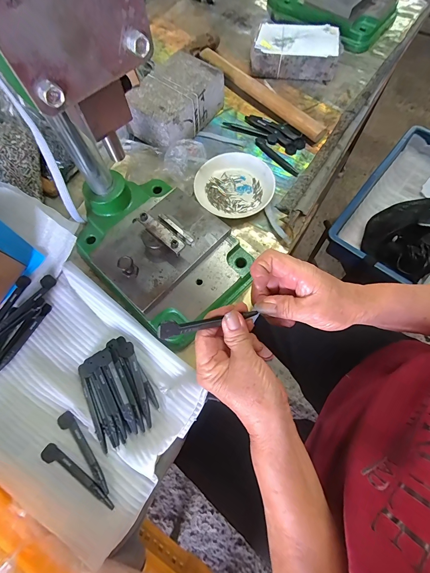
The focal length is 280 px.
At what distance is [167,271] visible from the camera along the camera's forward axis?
33.2cm

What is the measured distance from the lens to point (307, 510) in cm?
22.1

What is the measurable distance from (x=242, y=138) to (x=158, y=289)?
1.008ft

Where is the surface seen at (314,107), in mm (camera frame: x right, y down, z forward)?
(174, -314, 489)

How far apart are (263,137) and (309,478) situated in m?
0.472

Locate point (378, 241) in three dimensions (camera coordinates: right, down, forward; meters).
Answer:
(0.333, -0.092, 0.566)

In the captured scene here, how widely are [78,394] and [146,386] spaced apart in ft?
0.267

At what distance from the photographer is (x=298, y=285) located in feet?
0.841

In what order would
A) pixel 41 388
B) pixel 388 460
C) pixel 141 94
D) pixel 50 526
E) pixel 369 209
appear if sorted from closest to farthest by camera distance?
pixel 388 460, pixel 50 526, pixel 41 388, pixel 141 94, pixel 369 209

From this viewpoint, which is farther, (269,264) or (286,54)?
(286,54)

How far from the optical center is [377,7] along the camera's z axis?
1.720 feet

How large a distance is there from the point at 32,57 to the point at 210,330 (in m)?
0.209

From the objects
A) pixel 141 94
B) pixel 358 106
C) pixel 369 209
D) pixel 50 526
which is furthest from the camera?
pixel 369 209

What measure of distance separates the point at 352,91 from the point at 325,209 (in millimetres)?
563

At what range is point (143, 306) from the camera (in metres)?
0.319

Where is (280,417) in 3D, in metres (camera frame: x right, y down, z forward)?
(0.054, 0.109, 0.231)

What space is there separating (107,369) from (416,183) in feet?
2.678

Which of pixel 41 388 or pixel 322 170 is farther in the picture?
pixel 322 170

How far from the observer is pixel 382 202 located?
0.677m

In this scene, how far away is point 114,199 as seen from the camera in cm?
38.0

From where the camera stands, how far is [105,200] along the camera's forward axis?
368 millimetres

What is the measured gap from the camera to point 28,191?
1.322ft

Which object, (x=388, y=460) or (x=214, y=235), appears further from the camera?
(x=214, y=235)
